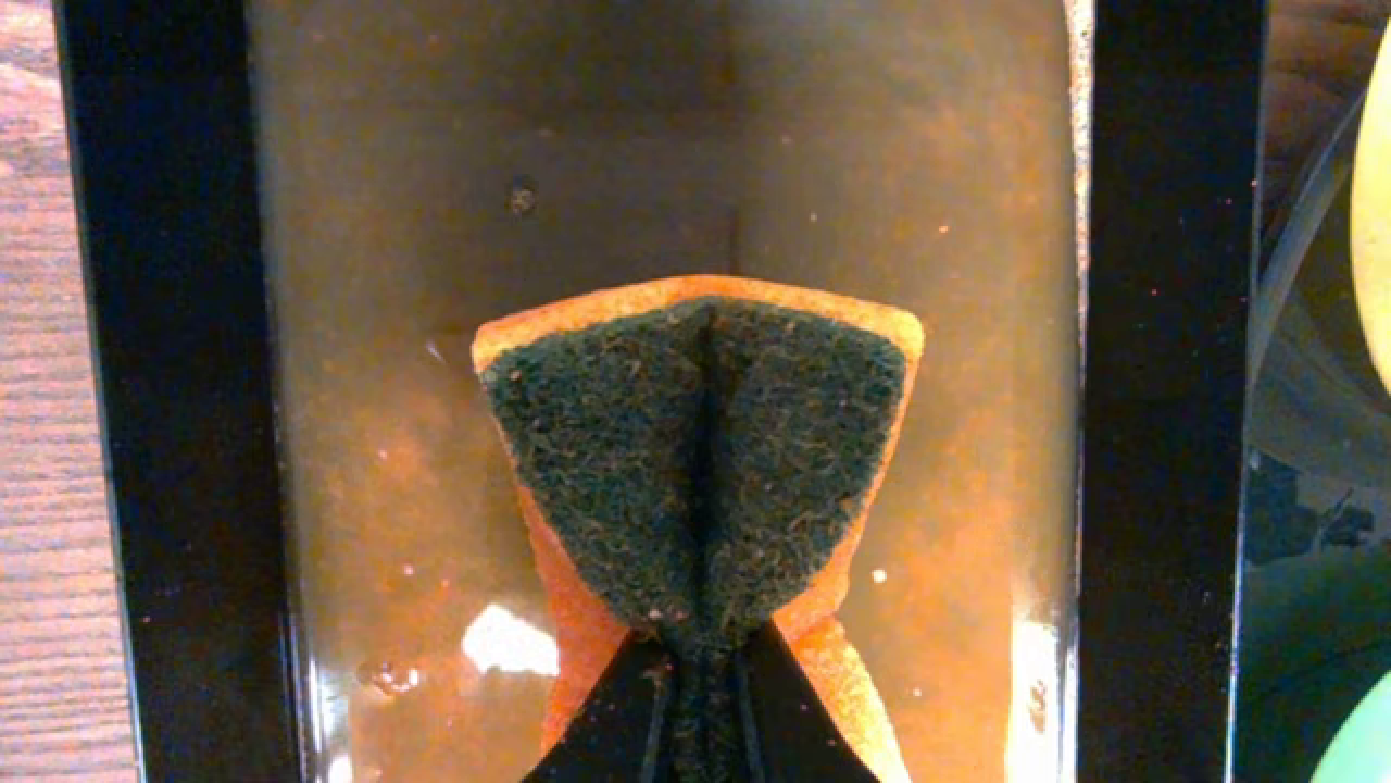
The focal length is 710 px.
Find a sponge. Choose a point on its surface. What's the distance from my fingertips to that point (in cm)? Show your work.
Where the fingertips would meet: pixel (694, 642), depth ≈ 9.5 cm
Sponge: pixel (698, 394), depth ≈ 8.7 cm
Forward = object depth - fingertip depth = 8.7 - 9.5 = -0.8 cm
Right of the fingertips ≈ 0.1 cm
Down from the fingertips ≈ -3.3 cm
Straight-line distance = √(forward² + right² + down²) = √((-0.8)² + 0.1² + (-3.3)²) = 3.4 cm
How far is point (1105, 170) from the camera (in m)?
0.153
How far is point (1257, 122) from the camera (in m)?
0.122
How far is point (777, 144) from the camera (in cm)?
14.9
